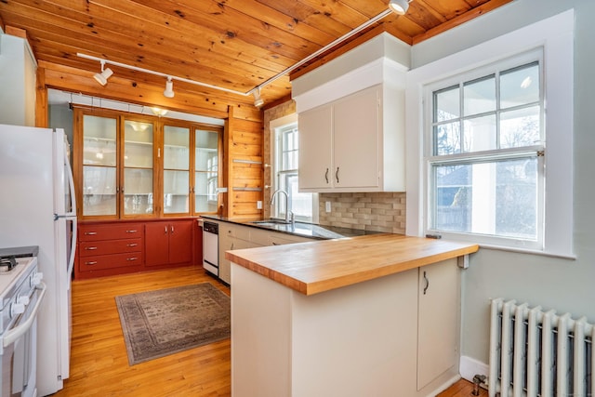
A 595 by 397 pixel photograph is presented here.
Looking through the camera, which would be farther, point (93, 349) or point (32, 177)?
point (93, 349)

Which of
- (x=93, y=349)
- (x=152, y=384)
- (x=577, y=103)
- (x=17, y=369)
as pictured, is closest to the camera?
(x=17, y=369)

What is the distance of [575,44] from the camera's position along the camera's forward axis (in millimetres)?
1605

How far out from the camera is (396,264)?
4.67ft

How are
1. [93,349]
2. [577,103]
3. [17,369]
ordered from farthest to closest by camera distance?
[93,349] → [577,103] → [17,369]

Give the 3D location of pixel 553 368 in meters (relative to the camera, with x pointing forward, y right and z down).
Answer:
(1.62, 1.41, 0.93)

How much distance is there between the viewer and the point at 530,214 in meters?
1.82

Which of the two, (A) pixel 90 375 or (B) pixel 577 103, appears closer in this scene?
(B) pixel 577 103

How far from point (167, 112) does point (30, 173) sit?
3.25m

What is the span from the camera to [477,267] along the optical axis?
79.7 inches

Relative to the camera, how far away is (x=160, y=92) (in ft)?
12.6

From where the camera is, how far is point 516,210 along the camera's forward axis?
1883 millimetres

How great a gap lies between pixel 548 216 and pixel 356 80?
1640mm

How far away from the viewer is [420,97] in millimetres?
2342

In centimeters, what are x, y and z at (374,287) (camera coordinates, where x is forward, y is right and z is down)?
(147, 38, 45)

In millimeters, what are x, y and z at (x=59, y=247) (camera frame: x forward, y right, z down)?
(1893, -1522, 316)

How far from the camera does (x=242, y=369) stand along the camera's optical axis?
5.10 ft

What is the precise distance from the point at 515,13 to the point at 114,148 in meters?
4.90

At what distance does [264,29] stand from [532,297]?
8.60ft

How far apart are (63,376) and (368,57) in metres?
3.11

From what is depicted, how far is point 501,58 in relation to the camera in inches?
74.5

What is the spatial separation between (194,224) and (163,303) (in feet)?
5.92

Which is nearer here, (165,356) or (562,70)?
(562,70)
